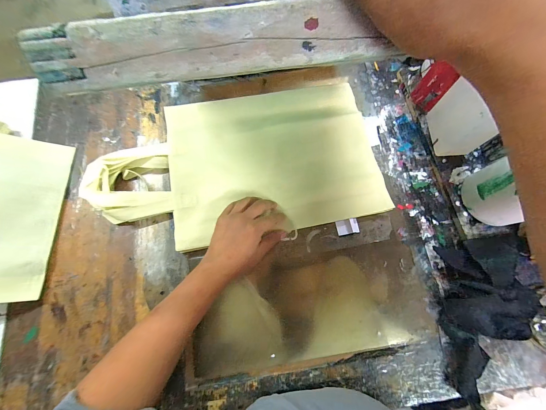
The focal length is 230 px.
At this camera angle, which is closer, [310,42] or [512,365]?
[310,42]

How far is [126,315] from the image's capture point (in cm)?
40.0

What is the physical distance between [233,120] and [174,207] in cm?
21.1

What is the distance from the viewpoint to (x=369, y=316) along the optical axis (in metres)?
0.585

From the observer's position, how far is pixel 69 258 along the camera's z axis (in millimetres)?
429

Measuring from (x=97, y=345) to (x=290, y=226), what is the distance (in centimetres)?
38.0

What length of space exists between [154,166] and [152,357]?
0.329 m

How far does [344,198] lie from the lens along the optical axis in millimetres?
451

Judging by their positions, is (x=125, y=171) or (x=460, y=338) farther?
(x=125, y=171)

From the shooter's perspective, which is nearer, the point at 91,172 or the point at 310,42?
the point at 310,42

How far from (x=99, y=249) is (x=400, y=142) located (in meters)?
0.620

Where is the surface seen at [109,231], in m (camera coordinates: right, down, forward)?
(-0.312, 0.050, 0.447)

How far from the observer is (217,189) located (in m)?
0.451

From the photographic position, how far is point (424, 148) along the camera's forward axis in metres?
0.474

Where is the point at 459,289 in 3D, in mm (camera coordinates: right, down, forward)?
(309, 140, 389)

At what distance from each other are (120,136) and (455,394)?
2.495 ft

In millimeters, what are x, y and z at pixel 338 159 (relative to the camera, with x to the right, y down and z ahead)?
(133, -91, 474)

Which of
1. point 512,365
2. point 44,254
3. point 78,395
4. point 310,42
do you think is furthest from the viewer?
point 44,254

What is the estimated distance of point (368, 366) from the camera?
0.373 meters

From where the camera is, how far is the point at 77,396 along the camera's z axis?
253 mm

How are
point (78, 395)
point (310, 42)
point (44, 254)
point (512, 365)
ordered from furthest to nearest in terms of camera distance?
point (44, 254)
point (512, 365)
point (78, 395)
point (310, 42)

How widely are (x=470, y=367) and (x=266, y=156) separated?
1.595ft

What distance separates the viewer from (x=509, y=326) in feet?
1.108
